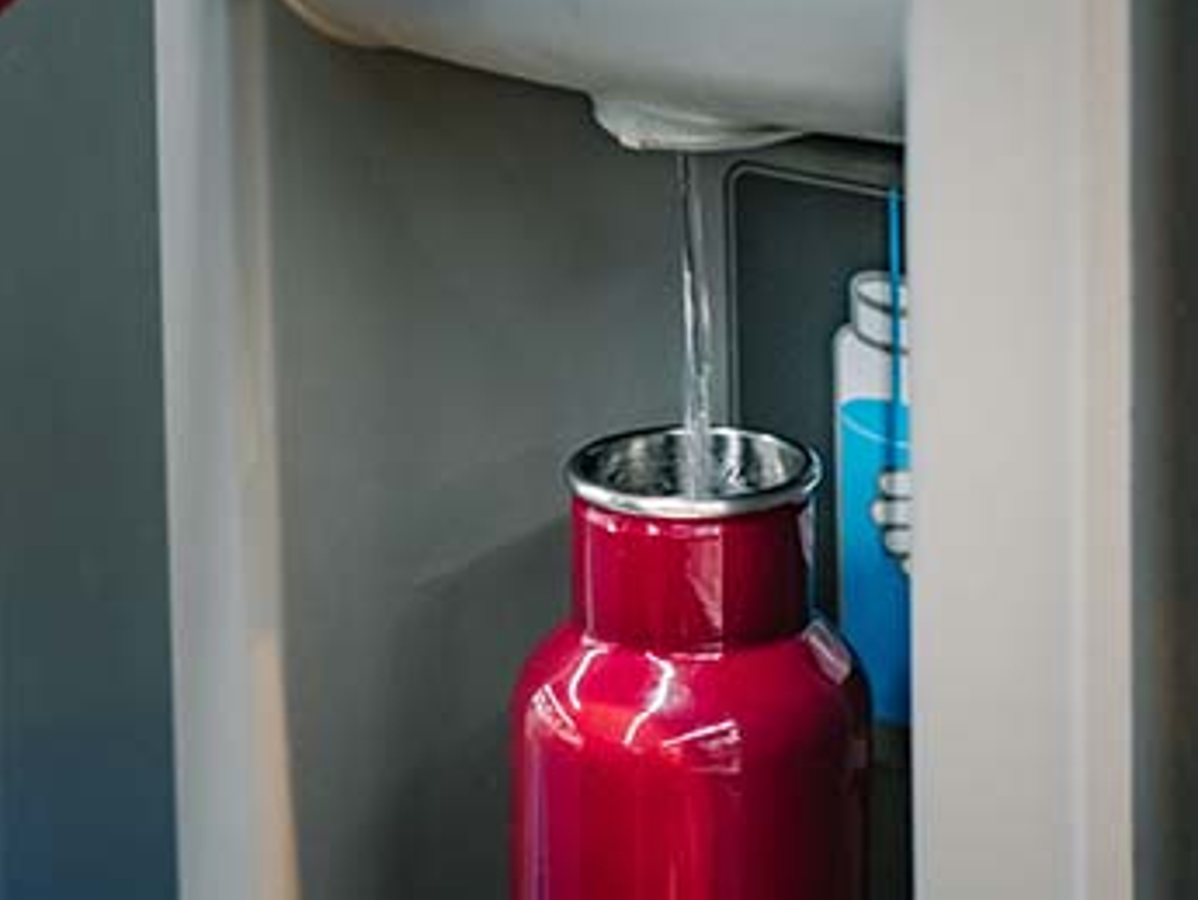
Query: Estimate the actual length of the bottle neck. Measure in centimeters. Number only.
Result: 4.6
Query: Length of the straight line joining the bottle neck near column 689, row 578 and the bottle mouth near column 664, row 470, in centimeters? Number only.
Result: 4.3
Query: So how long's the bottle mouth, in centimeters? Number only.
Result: 5.0
